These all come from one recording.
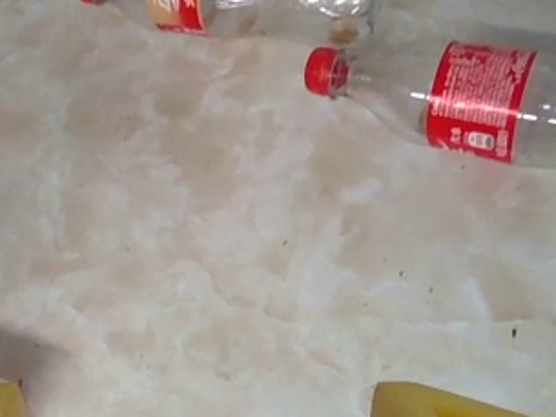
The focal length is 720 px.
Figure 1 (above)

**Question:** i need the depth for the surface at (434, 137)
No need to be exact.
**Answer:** about 0.41 m

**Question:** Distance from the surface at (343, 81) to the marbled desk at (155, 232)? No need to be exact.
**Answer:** about 0.15 m

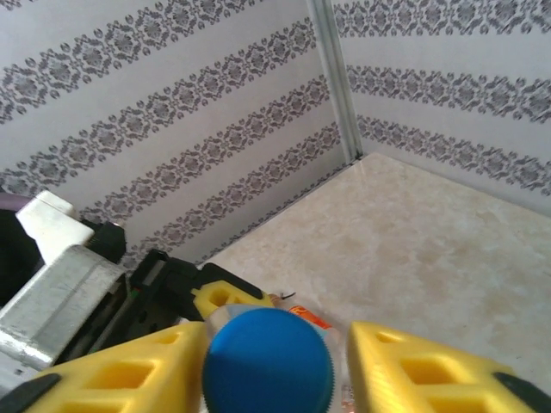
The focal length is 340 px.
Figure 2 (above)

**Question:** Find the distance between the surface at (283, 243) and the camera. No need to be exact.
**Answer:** about 0.77 m

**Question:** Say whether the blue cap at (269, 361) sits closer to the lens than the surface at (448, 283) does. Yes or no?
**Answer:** yes

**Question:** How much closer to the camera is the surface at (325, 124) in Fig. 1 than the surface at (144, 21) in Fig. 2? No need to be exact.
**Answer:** 0.14 m

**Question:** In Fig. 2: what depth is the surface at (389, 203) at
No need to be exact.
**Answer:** about 0.75 m

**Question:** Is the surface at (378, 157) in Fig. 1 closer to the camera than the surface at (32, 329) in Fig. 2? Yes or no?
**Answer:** no

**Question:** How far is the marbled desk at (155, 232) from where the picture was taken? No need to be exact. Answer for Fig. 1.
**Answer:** about 0.47 m

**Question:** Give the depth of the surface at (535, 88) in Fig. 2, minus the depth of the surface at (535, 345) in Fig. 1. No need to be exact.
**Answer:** 0.12 m

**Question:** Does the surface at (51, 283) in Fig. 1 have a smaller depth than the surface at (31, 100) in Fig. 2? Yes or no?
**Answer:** yes

